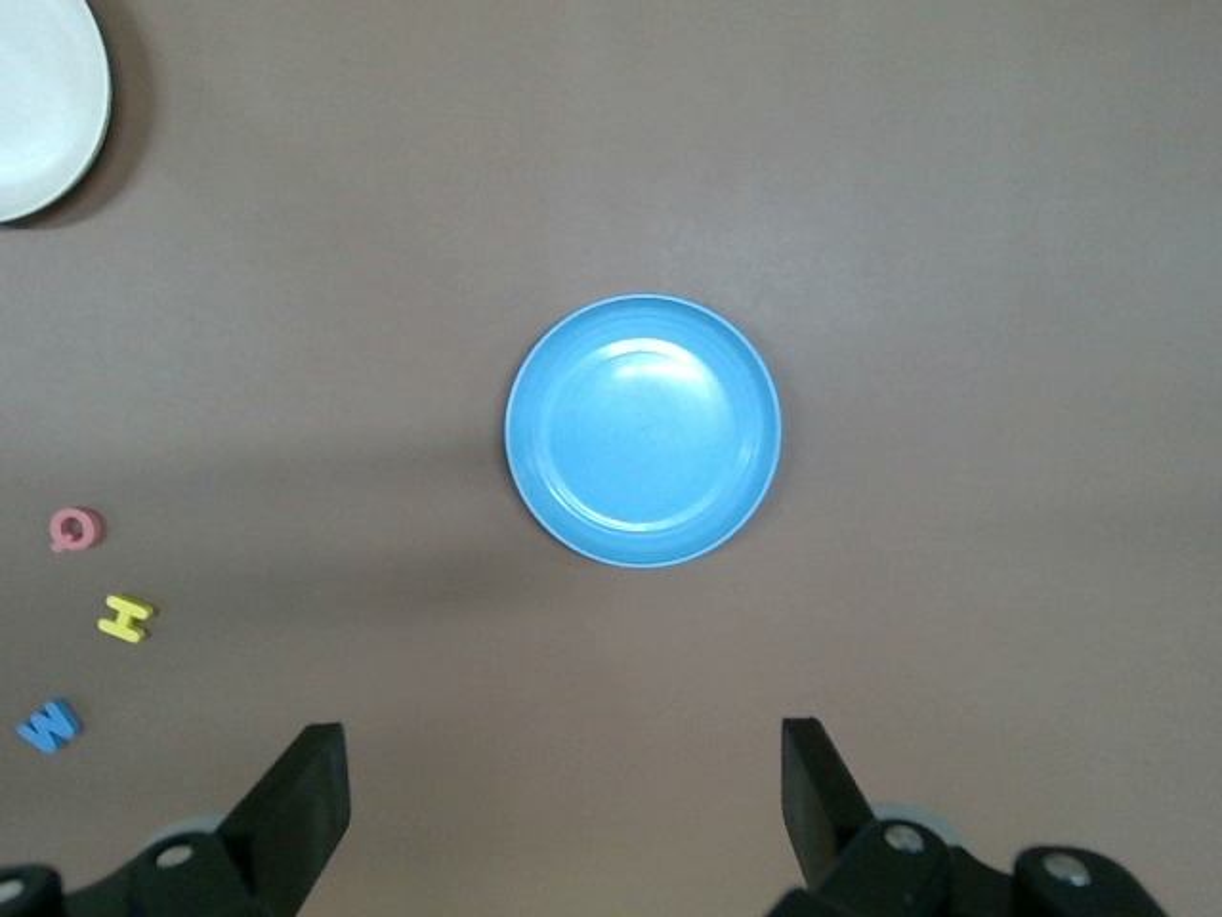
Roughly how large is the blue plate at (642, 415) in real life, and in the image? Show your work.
Physical size ≈ 19.7 cm
Opposite edges: (506, 430), (779, 430)
Size in pixels = 779 - 506 = 273 px
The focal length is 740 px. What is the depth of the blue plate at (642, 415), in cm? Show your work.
Distance = focal length * physical size / size in pixels = 740 * 19.7 / 273 = 53.4 cm
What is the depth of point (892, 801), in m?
0.603
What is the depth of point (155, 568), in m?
0.566
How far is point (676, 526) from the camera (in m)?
0.556
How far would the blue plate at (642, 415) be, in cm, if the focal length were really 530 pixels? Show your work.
Distance = focal length * physical size / size in pixels = 530 * 19.7 / 273 = 38.2 cm
